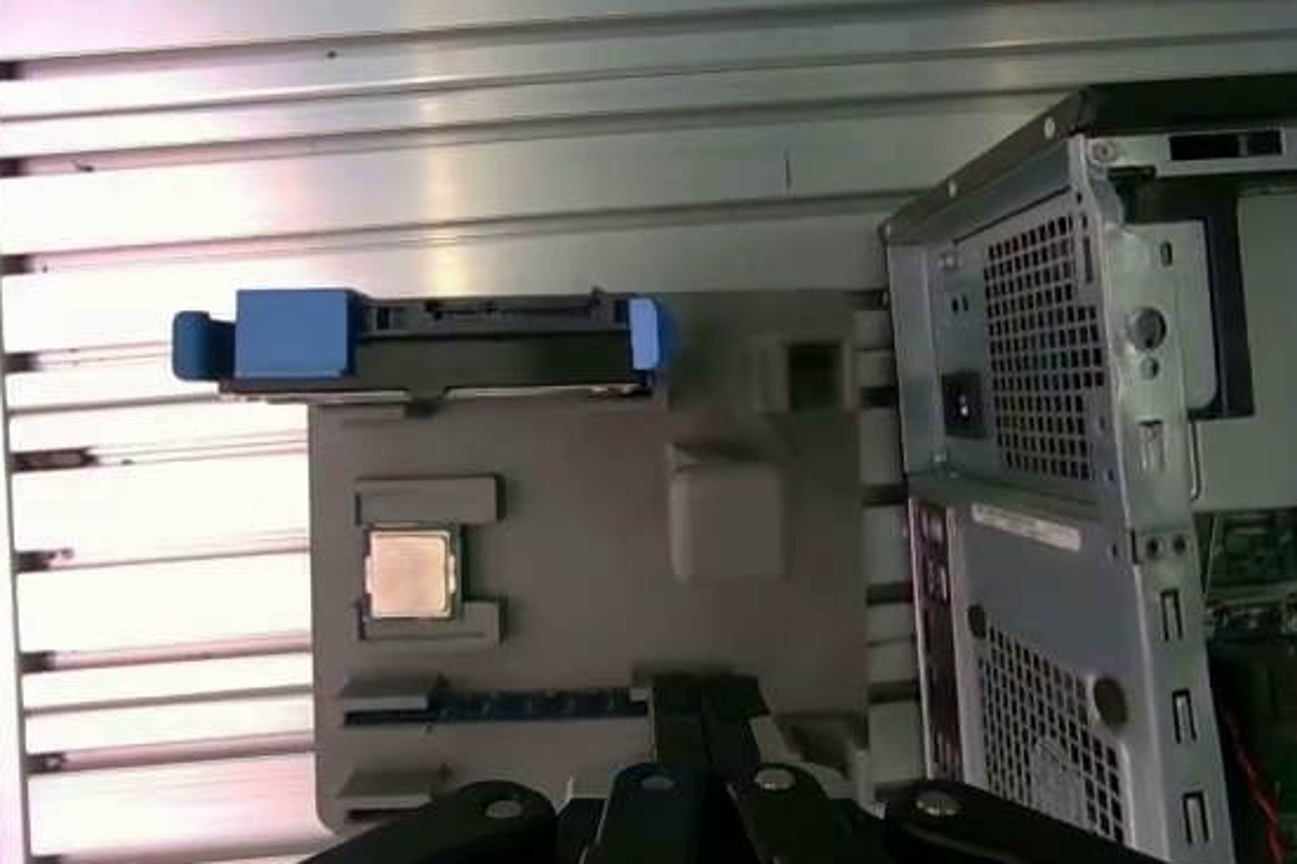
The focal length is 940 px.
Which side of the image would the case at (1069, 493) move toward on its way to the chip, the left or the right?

left

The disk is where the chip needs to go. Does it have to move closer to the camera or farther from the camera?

closer

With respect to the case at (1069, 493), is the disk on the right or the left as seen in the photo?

left

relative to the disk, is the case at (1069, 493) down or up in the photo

down

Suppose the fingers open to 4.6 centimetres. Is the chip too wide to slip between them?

No.

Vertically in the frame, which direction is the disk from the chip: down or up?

up

